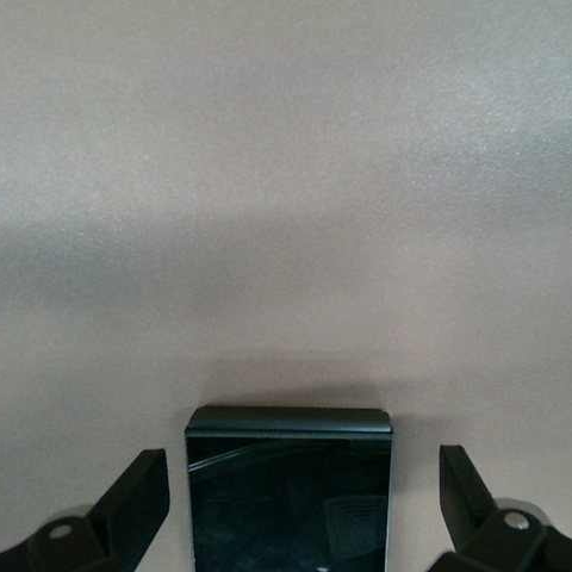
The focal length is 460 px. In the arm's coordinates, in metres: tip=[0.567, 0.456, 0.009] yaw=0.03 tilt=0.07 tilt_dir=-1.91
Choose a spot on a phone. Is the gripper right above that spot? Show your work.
Phone: pixel (290, 487)
Going straight down, the gripper lands at: (303, 455)
Offset right in the image ≈ -0.005 m
Offset up in the image ≈ -0.010 m
Image right, in the arm's axes = (cos(yaw), sin(yaw)) = (cos(0.03), sin(0.03)) = (1.000, 0.030)
Image up, in the arm's axes = (-sin(yaw), cos(yaw)) = (-0.030, 1.000)
Move = offset right × image right + offset up × image up = -0.005 × (1.000, 0.030) + (-0.010) × (-0.030, 1.000) = (-0.005, -0.010) m
Goal = tip + move = (0.567, 0.456) + (-0.005, -0.010) = (0.562, 0.446) m
Length of the move = √((-0.005)² + (-0.010)²) = 0.011 m
Lined up (within 0.02 m)? 0.011 < 0.02, so yes
